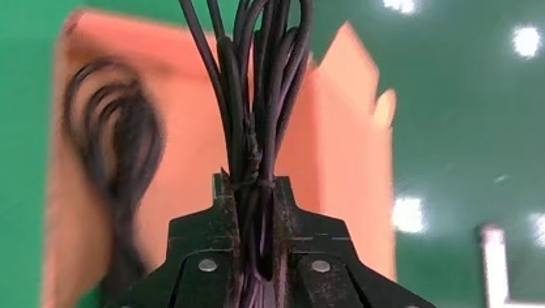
* **distance from camera to the spot at pixel (319, 299):** 10.1 centimeters
* **distance from camera to the spot at pixel (489, 9):** 145.0 centimeters
* **distance from camera to the spot at pixel (520, 196):** 138.5 centimeters
* **distance from camera to the spot at pixel (341, 148):** 50.9 centimeters
* **distance from camera to the spot at pixel (50, 55):** 37.8 centimeters
* **distance from camera to the spot at pixel (106, 283):** 36.3 centimeters
